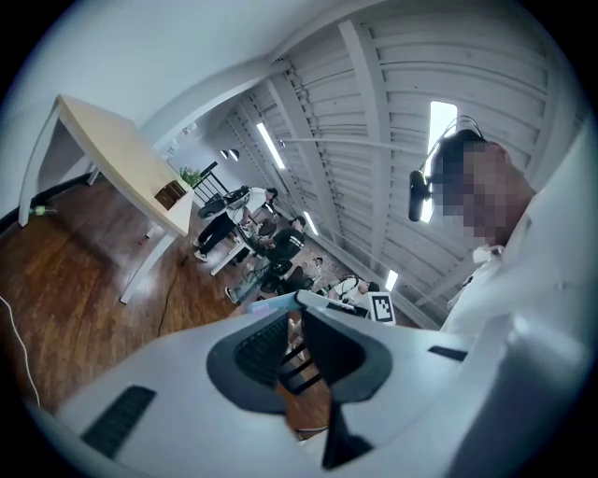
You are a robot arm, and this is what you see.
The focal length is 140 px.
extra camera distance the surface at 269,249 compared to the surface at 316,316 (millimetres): 2088
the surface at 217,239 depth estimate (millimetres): 2104
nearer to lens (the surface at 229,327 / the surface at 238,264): surface at 229,327
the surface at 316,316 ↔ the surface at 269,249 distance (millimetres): 2143
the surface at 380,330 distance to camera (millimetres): 61
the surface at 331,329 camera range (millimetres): 74
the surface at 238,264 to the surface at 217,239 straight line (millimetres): 1260
